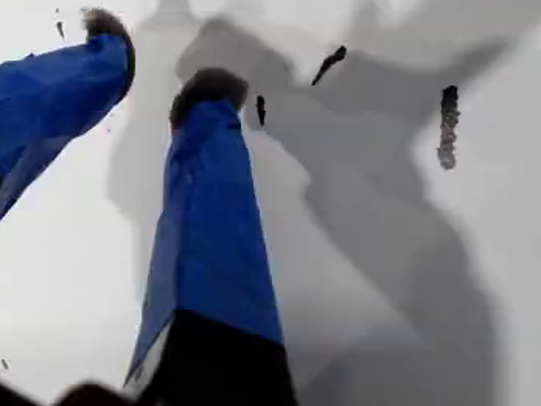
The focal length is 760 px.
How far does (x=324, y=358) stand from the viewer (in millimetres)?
188

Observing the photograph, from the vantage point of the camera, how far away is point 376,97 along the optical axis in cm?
16.5

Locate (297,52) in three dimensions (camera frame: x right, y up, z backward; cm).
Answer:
(0.6, 3.3, -16.7)

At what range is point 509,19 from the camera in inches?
5.94

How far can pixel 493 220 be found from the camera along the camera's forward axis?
0.164m

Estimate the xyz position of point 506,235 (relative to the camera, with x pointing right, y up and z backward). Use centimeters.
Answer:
(4.8, -0.6, -16.4)

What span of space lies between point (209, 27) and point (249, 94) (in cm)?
1.8

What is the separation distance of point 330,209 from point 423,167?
0.023 metres

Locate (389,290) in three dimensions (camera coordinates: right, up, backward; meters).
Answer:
(0.026, -0.019, -0.177)

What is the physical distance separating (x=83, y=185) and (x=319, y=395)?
3.15 inches

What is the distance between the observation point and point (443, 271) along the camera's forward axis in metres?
0.172

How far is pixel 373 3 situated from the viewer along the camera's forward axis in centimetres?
15.9

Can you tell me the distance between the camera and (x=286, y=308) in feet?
0.612

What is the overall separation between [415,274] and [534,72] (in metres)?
0.050

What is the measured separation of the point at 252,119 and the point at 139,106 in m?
0.030

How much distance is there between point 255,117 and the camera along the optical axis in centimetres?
17.5

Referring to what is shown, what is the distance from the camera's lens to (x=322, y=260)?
0.593ft
